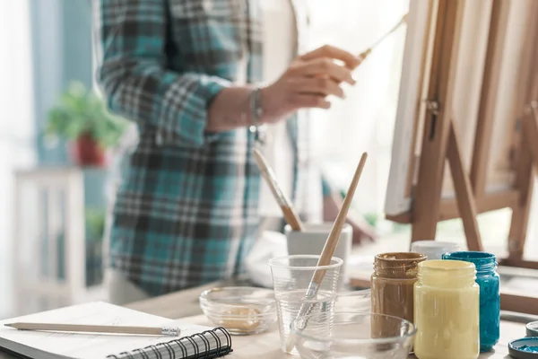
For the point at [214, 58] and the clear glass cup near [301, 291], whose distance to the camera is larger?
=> point at [214, 58]
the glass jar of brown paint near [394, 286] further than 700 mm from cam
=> Yes
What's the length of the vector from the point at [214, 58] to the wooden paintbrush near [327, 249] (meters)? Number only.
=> 0.647
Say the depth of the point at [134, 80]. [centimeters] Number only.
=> 160.1
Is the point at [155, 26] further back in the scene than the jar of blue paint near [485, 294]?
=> Yes
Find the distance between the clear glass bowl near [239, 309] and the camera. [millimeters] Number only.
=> 1131
